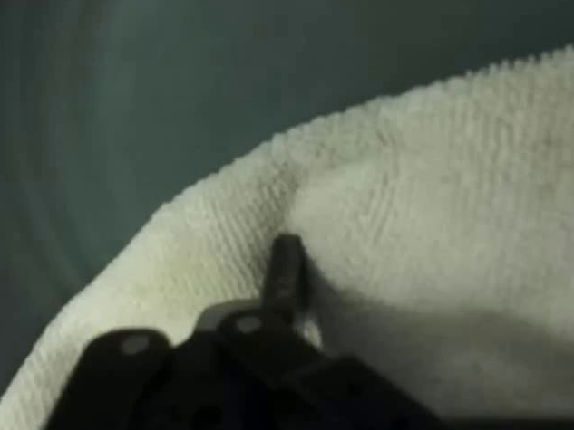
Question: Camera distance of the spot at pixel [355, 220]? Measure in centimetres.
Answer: 14.0 cm

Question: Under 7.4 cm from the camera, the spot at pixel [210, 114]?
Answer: no

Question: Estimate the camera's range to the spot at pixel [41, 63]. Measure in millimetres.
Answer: 149 mm

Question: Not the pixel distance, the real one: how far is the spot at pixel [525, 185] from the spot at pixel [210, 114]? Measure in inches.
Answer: 2.8 in

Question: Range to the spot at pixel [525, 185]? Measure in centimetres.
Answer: 12.9 cm

